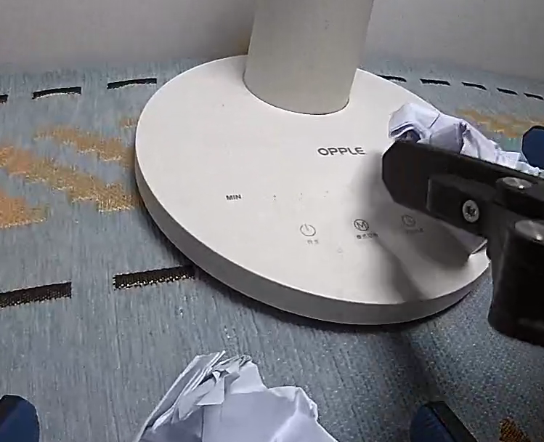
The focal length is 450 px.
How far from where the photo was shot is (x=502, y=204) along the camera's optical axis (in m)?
0.091

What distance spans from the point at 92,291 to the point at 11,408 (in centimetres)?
5.2

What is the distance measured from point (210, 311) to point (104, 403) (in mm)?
44

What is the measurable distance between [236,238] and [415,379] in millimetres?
73

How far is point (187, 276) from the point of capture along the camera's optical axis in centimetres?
14.4

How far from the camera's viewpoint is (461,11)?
27.6 cm

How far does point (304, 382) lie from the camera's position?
4.94 inches

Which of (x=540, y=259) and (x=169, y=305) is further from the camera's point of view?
(x=169, y=305)

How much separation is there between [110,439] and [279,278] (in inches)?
2.61

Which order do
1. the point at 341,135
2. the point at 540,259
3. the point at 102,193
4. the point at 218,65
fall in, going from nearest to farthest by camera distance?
the point at 540,259 → the point at 102,193 → the point at 341,135 → the point at 218,65

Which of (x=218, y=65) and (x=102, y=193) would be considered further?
(x=218, y=65)

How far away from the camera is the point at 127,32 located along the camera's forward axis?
0.720ft

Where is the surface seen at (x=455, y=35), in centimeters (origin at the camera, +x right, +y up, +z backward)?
(13.7, 13.8, -29.0)

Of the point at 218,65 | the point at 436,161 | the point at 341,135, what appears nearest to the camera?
the point at 436,161

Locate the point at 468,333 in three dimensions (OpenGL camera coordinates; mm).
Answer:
(73, -39, -149)

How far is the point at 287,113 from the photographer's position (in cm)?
19.2

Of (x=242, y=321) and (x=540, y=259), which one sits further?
(x=242, y=321)

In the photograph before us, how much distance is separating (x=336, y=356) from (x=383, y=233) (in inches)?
1.77

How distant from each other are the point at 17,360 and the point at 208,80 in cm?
14.8

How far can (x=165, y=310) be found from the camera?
13.4 cm

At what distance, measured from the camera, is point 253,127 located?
0.180 meters

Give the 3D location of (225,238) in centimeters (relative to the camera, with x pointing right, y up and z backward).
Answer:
(-1.4, -0.5, -13.6)

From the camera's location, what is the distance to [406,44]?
0.934ft
